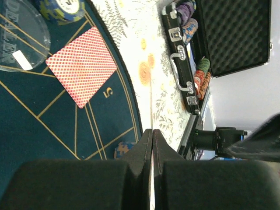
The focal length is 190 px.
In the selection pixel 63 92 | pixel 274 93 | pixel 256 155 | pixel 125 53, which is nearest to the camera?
pixel 256 155

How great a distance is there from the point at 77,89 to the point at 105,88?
4.6cm

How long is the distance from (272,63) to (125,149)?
2.151 feet

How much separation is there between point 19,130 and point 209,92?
0.762 meters

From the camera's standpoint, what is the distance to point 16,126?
0.548 feet

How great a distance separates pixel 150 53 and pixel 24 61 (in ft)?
0.809

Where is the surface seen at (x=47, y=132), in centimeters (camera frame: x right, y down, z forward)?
(-9.0, 2.7, 19.0)

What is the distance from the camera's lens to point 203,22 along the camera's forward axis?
1.868ft

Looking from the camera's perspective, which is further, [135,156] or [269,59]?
[269,59]

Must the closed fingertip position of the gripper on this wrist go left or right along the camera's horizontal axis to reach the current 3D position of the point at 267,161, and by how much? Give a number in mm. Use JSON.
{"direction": "right", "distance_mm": 105}

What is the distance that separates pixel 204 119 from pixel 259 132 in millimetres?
551

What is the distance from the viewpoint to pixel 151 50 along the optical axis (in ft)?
1.245

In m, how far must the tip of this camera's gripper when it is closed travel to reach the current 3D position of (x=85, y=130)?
0.111

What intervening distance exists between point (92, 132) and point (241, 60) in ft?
1.981

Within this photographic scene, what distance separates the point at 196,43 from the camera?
1.900ft

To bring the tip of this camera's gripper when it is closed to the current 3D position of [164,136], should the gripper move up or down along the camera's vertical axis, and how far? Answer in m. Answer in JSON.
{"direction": "down", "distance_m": 0.049}

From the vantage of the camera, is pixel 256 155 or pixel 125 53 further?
pixel 125 53

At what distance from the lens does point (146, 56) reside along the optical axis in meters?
0.361

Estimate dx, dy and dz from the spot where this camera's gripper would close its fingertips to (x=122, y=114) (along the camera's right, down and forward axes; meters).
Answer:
(-0.037, -0.005, 0.139)

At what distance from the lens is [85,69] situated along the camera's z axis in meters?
0.230

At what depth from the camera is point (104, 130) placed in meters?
0.256

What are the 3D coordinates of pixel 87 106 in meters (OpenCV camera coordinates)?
(-0.063, 0.001, 0.233)

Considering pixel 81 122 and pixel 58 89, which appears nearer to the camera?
pixel 58 89

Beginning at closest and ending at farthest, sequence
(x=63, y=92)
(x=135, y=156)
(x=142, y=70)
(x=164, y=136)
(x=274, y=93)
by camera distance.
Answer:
(x=135, y=156) < (x=63, y=92) < (x=142, y=70) < (x=164, y=136) < (x=274, y=93)

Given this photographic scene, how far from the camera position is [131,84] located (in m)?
0.309

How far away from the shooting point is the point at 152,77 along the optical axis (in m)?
0.382

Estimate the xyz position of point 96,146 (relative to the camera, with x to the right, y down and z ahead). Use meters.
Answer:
(-0.054, 0.052, 0.242)
